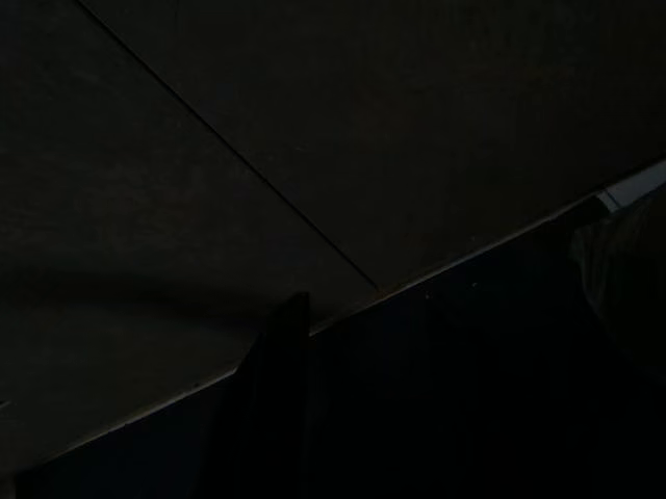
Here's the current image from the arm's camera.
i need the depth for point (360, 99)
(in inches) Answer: 12.8 inches.
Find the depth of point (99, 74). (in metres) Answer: 0.248 metres.
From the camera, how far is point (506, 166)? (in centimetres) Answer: 47.4 centimetres.
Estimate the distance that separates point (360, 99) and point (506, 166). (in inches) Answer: 9.0 inches.
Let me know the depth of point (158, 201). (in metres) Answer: 0.352 metres.
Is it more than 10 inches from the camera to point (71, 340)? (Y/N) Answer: Y.
